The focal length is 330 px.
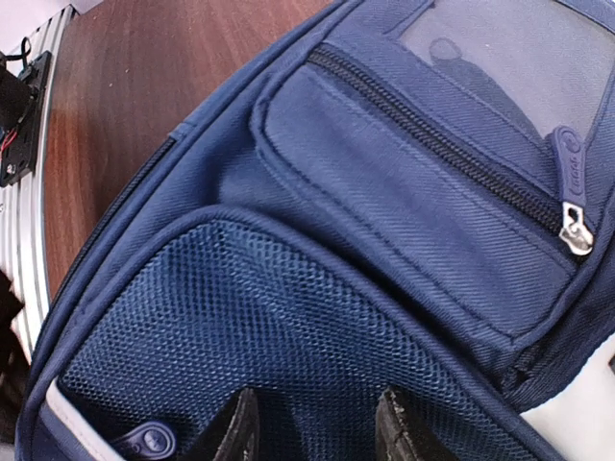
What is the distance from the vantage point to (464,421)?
0.079 metres

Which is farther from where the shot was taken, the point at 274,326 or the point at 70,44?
the point at 70,44

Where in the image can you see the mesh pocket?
(241, 318)

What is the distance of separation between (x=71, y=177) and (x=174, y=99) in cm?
12.9

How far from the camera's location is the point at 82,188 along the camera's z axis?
0.817ft

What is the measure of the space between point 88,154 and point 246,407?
0.291 meters

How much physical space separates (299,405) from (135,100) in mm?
295

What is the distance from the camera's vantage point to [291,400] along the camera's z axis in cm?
9.1

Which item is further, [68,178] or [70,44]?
[70,44]

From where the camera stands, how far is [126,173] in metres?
0.245

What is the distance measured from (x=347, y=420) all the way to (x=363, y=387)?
0.039ft

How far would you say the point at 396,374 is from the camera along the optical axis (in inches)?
3.55

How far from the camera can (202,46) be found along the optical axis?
0.873 ft

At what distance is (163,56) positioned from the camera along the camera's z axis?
10.66 inches

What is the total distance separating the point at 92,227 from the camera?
239 millimetres

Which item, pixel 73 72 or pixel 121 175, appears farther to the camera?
pixel 73 72

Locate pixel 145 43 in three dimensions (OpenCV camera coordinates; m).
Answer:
(-0.179, -0.199, 0.280)

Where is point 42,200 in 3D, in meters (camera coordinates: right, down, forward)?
(-0.277, -0.029, 0.255)
